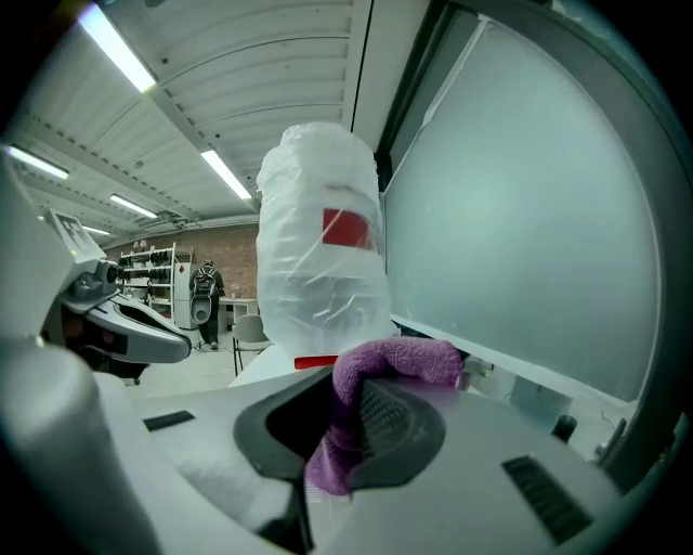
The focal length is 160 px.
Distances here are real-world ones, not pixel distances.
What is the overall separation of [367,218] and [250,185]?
3.251 m

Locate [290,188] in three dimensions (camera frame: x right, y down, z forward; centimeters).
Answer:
(-8.3, -14.1, 21.5)

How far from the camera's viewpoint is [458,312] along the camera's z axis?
60.4cm

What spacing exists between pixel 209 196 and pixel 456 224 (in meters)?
3.858

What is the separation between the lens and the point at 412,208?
1.016 m

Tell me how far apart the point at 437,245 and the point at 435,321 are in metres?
0.386

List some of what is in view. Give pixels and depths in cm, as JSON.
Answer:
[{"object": "purple cloth", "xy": [374, 356], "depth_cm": 8.3}]

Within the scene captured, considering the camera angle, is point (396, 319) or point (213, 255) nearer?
point (396, 319)

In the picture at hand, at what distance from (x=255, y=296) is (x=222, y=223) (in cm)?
183.0

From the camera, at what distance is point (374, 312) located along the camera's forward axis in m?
0.243

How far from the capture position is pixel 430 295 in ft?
2.719

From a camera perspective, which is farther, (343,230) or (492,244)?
(492,244)

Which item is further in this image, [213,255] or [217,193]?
[213,255]

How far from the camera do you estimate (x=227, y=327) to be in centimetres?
312.5

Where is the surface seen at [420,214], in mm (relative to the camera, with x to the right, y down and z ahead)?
(450, -423, 909)

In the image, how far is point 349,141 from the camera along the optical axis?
23.3 cm

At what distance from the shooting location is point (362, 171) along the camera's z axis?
9.61 inches

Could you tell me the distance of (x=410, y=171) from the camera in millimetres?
983
